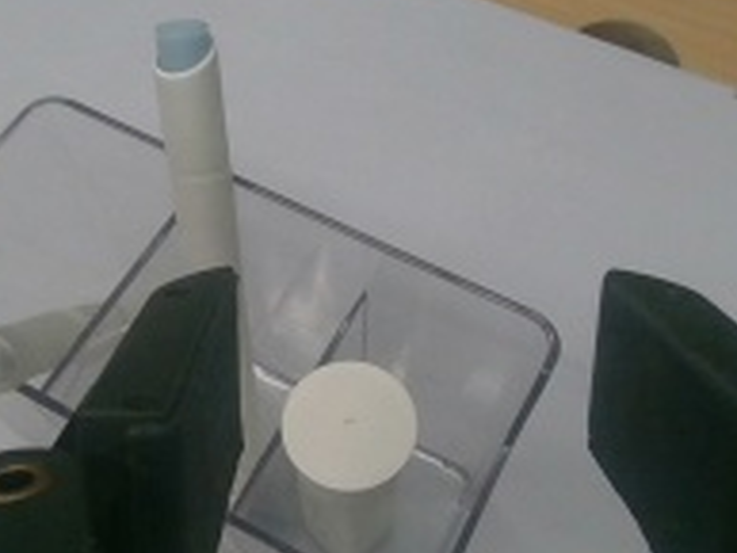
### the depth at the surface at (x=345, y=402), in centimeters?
about 16.3 centimeters

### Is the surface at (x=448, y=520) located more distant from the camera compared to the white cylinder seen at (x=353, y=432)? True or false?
true

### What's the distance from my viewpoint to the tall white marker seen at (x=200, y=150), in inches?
about 6.3 inches

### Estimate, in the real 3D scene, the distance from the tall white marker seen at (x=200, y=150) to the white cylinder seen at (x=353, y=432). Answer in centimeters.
about 6.2 centimeters

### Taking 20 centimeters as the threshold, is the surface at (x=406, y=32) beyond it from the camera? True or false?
true

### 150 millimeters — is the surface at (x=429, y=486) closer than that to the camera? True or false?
false

